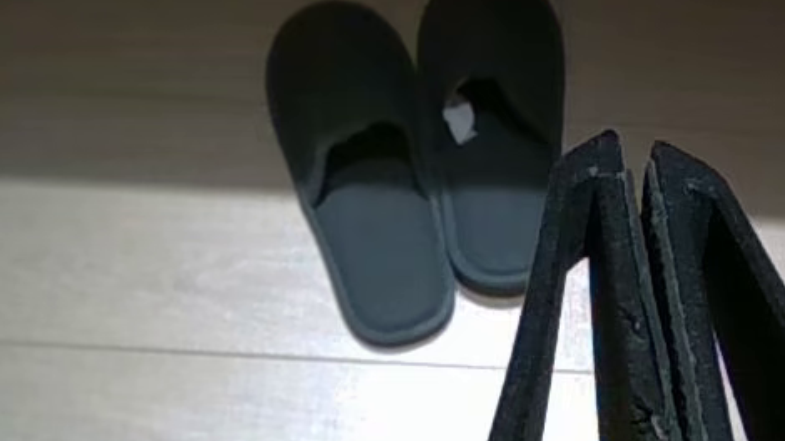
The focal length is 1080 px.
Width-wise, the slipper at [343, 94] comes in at 9 centimeters.
